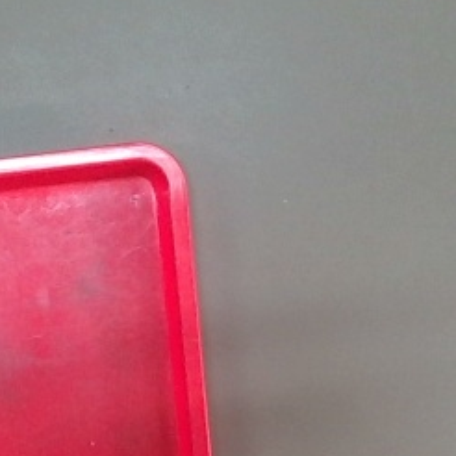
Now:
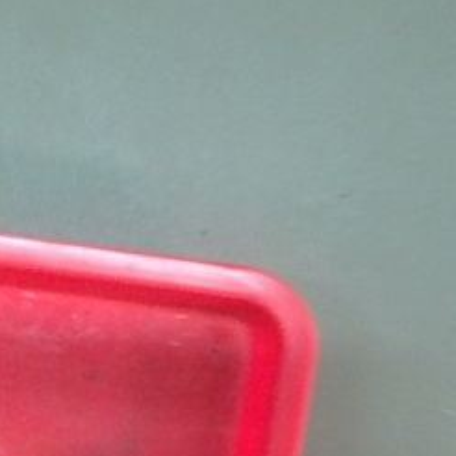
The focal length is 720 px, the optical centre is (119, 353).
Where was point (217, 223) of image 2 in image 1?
[116, 122]
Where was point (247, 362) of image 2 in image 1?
[155, 200]
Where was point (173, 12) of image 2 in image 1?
[59, 5]
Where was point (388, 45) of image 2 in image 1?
out of view
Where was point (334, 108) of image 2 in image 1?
[167, 36]
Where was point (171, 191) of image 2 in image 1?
[85, 111]
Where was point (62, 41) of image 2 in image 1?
[0, 40]
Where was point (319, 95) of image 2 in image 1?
[156, 31]
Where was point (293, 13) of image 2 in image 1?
out of view
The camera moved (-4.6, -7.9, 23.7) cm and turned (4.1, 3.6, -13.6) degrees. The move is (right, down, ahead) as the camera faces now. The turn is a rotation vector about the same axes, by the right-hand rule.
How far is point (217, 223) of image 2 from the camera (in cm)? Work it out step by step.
Match in image 1: (116, 122)
Lens distortion: small
With the camera's turn undone = (116, 122) rotated by (-4.1, -3.6, 13.6) degrees = (119, 178)
Disparity in x = 119 - 217 = -98 px
Pixels from centre = 119 - 119 = 0 px
Depth = (focal length * move right - pixels from centre * move ahead) / disparity = (720 * (-4.6) - 0 * 23.7) / (-98) = (-3312 - 0) / (-98) = -3312 / (-98) = 33.8 cm
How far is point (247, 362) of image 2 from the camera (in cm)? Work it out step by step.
Match in image 1: (155, 200)
Lens distortion: small
With the camera's turn undone = (155, 200) rotated by (-4.1, -3.6, 13.6) degrees = (138, 260)
Disparity in x = 138 - 247 = -109 px
Pixels from centre = 138 - 119 = 19 px
Depth = (focal length * move right - pixels from centre * move ahead) / disparity = (720 * (-4.6) - 19 * 23.7) / (-109) = (-3312 - 450.3) / (-109) = -3762.3 / (-109) = 34.5 cm
